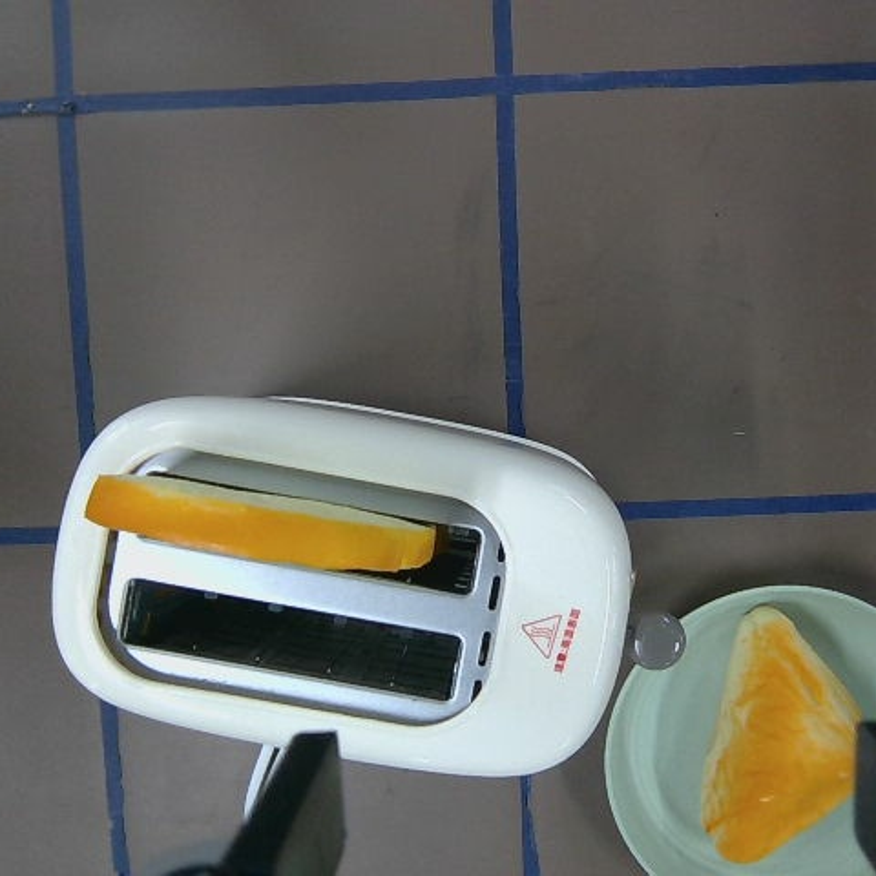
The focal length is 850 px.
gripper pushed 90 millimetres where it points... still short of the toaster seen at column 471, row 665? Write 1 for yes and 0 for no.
1
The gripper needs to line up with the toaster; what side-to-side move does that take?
34 millimetres left
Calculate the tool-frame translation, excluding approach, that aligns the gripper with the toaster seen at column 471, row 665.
34 millimetres left, then 48 millimetres down
